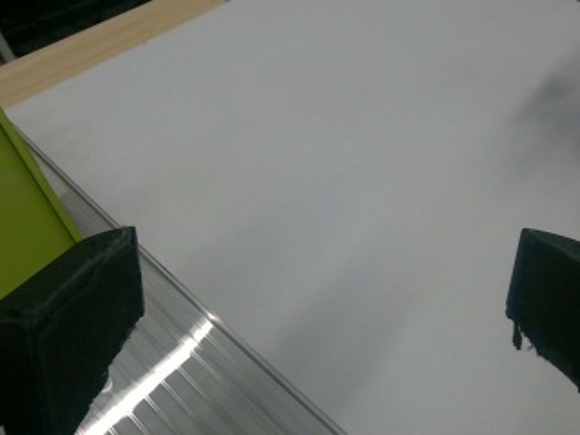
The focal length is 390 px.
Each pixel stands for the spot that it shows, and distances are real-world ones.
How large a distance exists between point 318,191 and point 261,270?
74 mm

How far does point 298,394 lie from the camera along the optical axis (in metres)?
0.203

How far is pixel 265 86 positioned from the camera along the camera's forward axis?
0.345 m

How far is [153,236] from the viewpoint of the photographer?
25.4 cm

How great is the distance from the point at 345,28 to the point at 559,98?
0.212m

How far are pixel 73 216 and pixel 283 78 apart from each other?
0.678 ft

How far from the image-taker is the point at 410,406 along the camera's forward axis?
0.201 meters

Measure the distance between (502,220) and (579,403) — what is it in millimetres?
116

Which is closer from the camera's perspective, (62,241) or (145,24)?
(62,241)

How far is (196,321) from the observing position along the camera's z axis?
8.77 inches

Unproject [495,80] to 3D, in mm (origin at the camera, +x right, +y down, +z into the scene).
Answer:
(190, -127, 362)

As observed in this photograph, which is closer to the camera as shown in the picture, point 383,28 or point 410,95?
point 410,95

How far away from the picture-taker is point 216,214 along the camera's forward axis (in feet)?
0.870

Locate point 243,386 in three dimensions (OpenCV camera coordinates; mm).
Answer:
(-24, 88, 204)

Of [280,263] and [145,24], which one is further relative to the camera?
[145,24]

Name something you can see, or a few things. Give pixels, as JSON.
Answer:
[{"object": "ribbed clear plastic rack", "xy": [180, 381]}]

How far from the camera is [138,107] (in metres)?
0.325

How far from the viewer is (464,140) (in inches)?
12.37
